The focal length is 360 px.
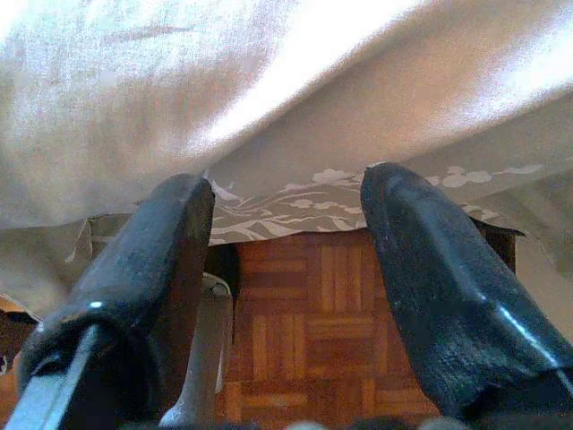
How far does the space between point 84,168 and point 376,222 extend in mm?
109

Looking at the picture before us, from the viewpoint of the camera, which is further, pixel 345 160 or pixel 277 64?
pixel 345 160

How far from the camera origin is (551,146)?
148 millimetres

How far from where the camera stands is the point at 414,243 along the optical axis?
0.069 meters

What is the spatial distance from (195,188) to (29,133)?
73 millimetres

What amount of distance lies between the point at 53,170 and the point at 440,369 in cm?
14.1

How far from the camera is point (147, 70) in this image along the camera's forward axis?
0.109 meters

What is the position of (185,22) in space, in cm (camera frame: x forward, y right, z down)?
(10.5, -2.9, -5.5)

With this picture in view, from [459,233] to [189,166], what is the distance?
0.096 metres

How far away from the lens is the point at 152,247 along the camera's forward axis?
6.2 centimetres

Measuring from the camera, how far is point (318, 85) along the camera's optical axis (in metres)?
0.111

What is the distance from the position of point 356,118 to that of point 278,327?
0.816 meters

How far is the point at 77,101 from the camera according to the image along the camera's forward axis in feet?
0.376

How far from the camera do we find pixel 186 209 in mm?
76

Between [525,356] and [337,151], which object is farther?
[337,151]

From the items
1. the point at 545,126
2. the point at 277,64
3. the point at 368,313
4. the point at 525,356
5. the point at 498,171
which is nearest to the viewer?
the point at 525,356

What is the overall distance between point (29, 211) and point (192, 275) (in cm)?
11.4

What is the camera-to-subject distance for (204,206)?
10.2cm

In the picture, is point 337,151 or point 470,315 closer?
point 470,315

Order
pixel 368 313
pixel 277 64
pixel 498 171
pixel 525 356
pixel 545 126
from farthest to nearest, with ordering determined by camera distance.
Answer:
pixel 368 313 > pixel 498 171 > pixel 545 126 > pixel 277 64 > pixel 525 356

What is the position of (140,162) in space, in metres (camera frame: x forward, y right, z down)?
(0.131, -0.053, -0.018)

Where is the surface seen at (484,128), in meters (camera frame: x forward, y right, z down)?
(0.130, 0.073, -0.030)

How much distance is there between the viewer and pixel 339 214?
269 mm
